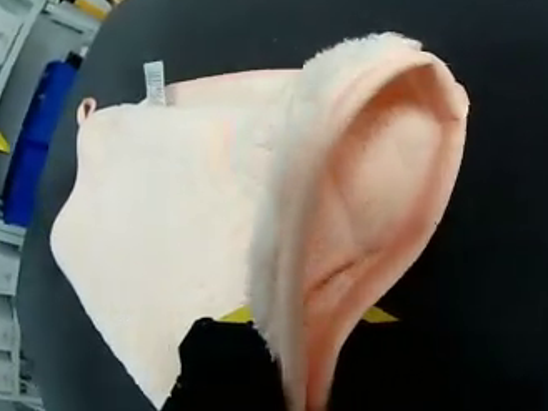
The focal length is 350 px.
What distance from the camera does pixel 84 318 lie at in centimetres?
33.1

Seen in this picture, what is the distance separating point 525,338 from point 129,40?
54.2 centimetres

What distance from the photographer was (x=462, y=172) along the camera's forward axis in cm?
12.3

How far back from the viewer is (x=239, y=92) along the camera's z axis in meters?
0.208

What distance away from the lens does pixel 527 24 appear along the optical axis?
0.110 metres

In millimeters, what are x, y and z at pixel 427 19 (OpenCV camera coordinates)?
(76, -93, 145)

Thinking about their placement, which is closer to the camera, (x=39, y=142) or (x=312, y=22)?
(x=312, y=22)

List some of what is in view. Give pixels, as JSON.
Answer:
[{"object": "pinched ridge", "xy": [370, 157]}]

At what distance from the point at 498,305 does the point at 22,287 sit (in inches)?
30.47

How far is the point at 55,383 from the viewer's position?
0.382 m

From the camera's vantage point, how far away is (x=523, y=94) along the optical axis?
0.109 m

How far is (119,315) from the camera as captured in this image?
0.201 metres

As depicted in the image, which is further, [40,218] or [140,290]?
[40,218]

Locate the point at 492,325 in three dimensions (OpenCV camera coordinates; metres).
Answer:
(0.076, 0.045, 0.103)

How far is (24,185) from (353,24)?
1808mm

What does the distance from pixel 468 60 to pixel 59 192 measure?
54.4 cm

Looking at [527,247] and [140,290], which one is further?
[140,290]

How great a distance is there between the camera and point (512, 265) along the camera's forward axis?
0.103m
